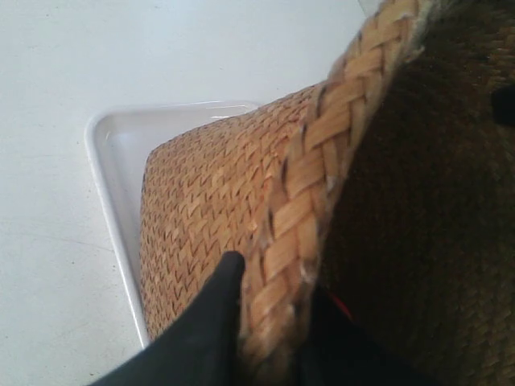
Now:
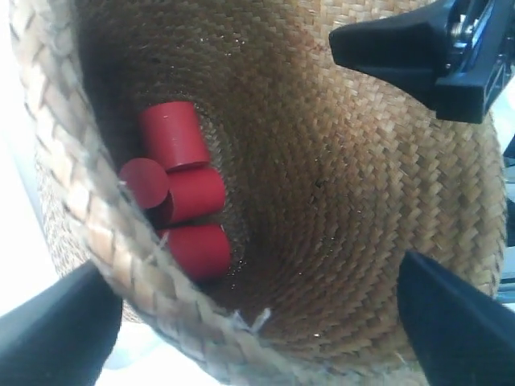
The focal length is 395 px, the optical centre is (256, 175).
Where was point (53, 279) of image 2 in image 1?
[127, 326]
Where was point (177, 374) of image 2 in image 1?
out of view
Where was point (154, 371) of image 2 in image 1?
out of view
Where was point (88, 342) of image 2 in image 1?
on the gripper
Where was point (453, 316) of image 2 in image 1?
on the gripper
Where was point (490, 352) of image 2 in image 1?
on the gripper
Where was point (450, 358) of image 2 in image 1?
on the gripper
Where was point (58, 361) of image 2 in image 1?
on the gripper
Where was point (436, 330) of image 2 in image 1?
on the gripper
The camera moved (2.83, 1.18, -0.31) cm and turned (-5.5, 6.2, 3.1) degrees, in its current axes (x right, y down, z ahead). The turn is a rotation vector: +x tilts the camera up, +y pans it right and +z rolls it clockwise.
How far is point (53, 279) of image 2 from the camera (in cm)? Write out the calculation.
In image 1: (127, 326)
Lens distortion: small
With the camera's turn undone = (127, 326) rotated by (5.5, -6.2, -3.1) degrees = (91, 297)
Shift in x = 91 - 53 = 38 px
Pixels from centre = 91 - 256 = -165 px
Depth = (focal length · move right - pixels from centre · move ahead) / shift = (395 · 2.83 - (-165) · (-0.31)) / 38 = (1117.85 - 51.15) / 38 = 1066.7 / 38 = 28.1 cm
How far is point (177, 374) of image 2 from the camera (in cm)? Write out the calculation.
In image 1: out of view, so can't triangulate
Estimated depth ≈ 32.7 cm
